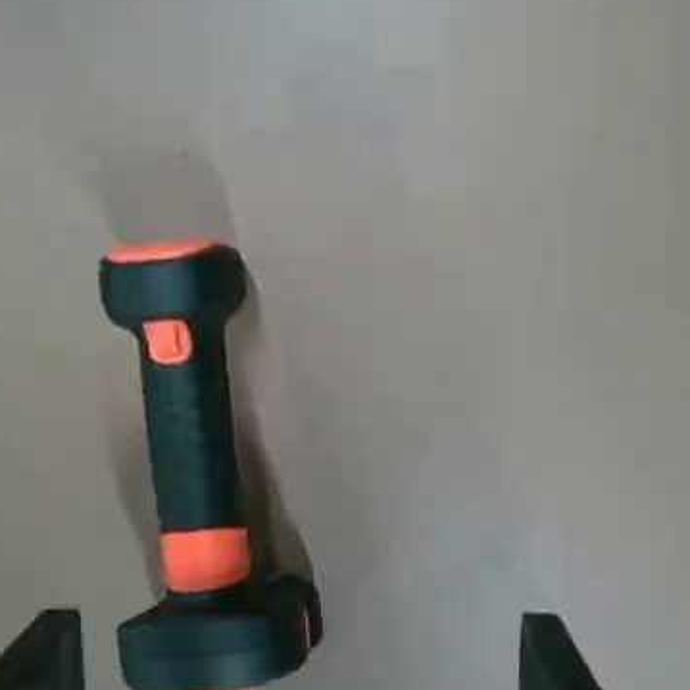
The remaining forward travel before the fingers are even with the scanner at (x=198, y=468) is 11.3 centimeters.
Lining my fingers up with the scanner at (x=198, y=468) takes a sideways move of 4.6 centimeters left.
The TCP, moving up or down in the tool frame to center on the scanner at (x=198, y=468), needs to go 0.5 centimeters up.
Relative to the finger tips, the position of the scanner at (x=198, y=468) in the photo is higher.
